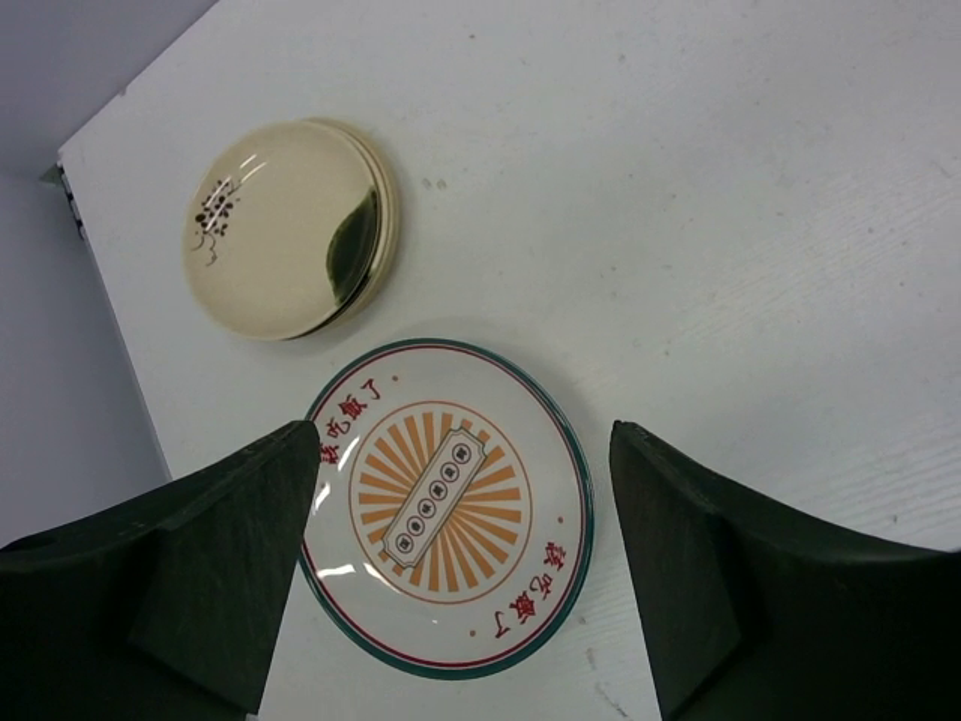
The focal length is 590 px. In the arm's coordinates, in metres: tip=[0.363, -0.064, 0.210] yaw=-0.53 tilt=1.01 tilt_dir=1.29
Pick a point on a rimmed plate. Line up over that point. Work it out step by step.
Rimmed plate: pixel (448, 536)
Where the gripper would land: (605, 420)
Gap right in the image ≈ -0.094 m
Gap up in the image ≈ -0.070 m
Image right, in the arm's axes = (cos(yaw), sin(yaw)) = (cos(-0.53), sin(-0.53)) = (0.863, -0.506)
Image up, in the arm's axes = (-sin(yaw), cos(yaw)) = (0.506, 0.863)
Move = gap right × image right + gap up × image up = -0.094 × (0.863, -0.506) + (-0.070) × (0.506, 0.863) = (-0.117, -0.013) m
New position = tip + move = (0.363, -0.064) + (-0.117, -0.013) = (0.246, -0.077) m
Length of the move = √((-0.117)² + (-0.013)²) = 0.118 m
Already lined up (within 0.02 m)? 0.118 ≥ 0.02, so no
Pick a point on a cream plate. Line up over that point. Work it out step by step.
Cream plate: pixel (281, 236)
Where the gripper would land: (605, 420)
Gap right in the image ≈ -0.215 m
Gap up in the image ≈ 0.127 m
Image right, in the arm's axes = (cos(yaw), sin(yaw)) = (cos(-0.53), sin(-0.53)) = (0.863, -0.506)
Image up, in the arm's axes = (-sin(yaw), cos(yaw)) = (0.506, 0.863)
Move = gap right × image right + gap up × image up = -0.215 × (0.863, -0.506) + 0.127 × (0.506, 0.863) = (-0.121, 0.218) m
New position = tip + move = (0.363, -0.064) + (-0.121, 0.218) = (0.242, 0.154) m
Length of the move = √((-0.121)² + 0.218²) = 0.249 m
Already lined up (within 0.02 m)? 0.249 ≥ 0.02, so no
